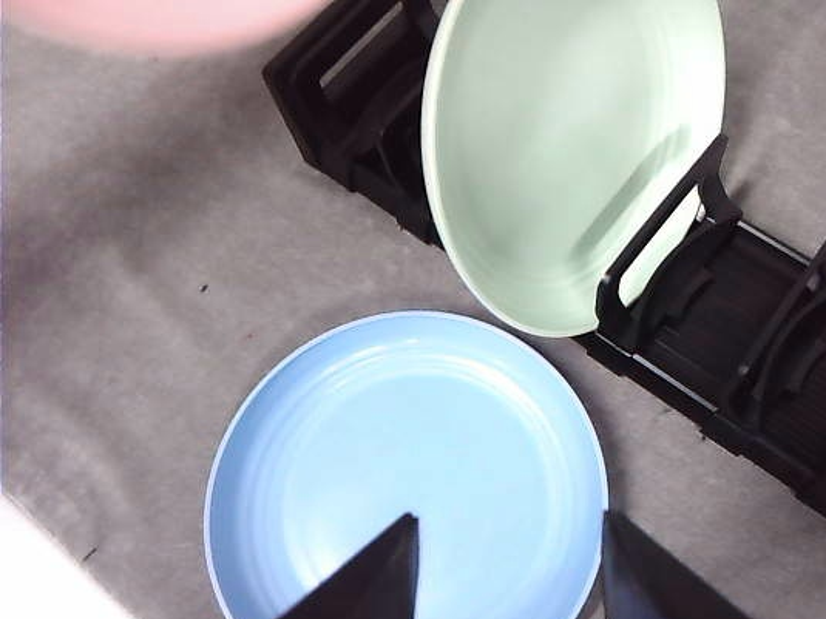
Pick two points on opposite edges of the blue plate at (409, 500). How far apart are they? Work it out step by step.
Actual span ~ 19.9 cm
Edge pixels: (235, 413), (587, 596)
Apparent span = sqrt((587 - 235)**2 + (596 - 413)**2) = 397 px
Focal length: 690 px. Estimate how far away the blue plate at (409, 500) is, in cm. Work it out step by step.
Distance from the camera = focal length * actual span / apparent span = 690 * 19.9 / 397 = 34.6 cm
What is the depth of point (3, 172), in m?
0.45
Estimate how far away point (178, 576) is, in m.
0.36
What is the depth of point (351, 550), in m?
0.36
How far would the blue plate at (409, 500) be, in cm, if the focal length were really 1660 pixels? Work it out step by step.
Distance from the camera = focal length * actual span / apparent span = 1660 * 19.9 / 397 = 83.2 cm
